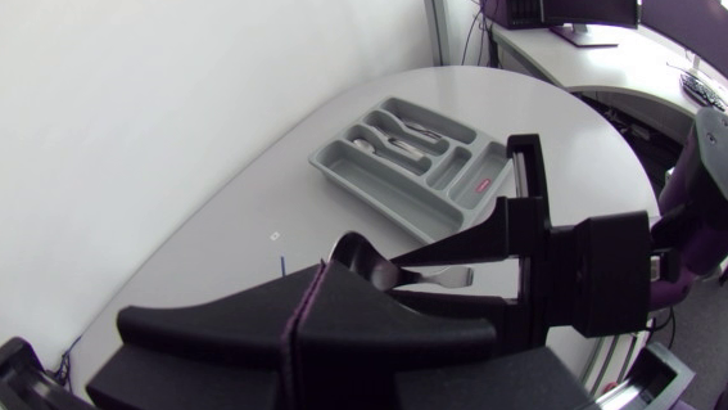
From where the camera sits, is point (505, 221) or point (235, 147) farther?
point (235, 147)

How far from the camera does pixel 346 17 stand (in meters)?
0.792

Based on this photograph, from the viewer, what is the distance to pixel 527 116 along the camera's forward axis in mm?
642

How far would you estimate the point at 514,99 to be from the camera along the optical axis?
691mm

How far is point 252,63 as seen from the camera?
64.8 centimetres

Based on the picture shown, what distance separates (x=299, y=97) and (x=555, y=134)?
2.337ft

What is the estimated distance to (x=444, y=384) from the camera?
0.037 meters

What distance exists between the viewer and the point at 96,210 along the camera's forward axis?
18.58 inches

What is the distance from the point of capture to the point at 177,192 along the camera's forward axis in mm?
637

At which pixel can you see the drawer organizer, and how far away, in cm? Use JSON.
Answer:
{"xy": [415, 165], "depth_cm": 59.9}

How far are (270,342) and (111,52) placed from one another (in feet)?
2.259

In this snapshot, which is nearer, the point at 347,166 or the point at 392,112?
the point at 347,166

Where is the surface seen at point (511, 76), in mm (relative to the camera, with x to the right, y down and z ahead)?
(472, -391, 765)

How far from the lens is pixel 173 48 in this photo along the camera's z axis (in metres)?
0.477

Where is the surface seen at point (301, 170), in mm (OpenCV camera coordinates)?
(-152, -84, 693)

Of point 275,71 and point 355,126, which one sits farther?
point 275,71

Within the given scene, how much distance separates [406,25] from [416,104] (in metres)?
0.597

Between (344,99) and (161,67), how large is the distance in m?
0.546
